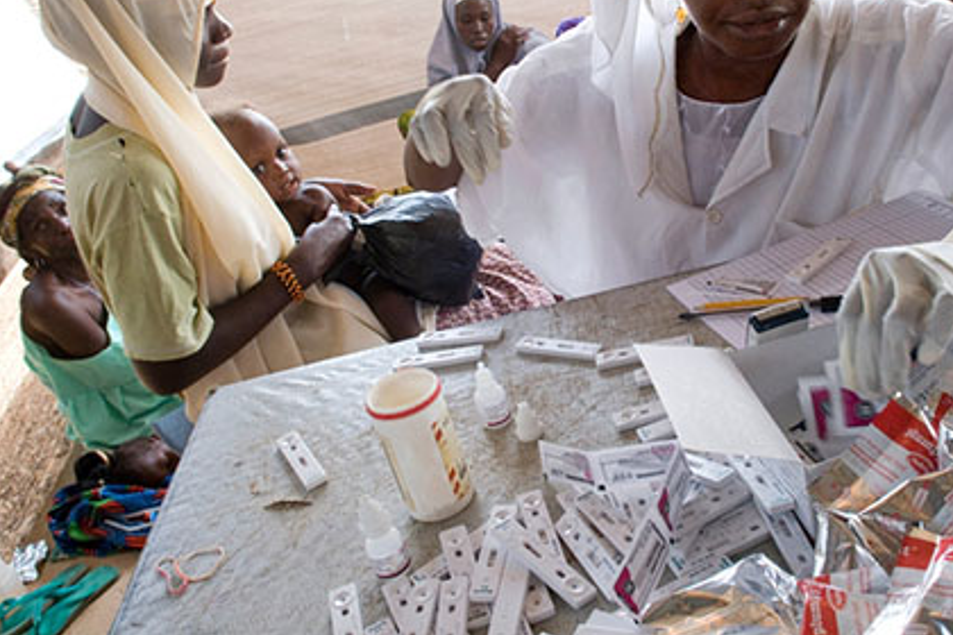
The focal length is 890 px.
the white plastic container at (420, 443) width (real) ... 4.9 cm
the pen at (761, 305) width, estimated ... 0.7 cm
real length of the white plastic container at (420, 443) ... 10.5 cm
the paper form at (836, 273) depth (from camera) ... 76.6 cm
the pen at (761, 305) size along longest axis ... 13.3 cm
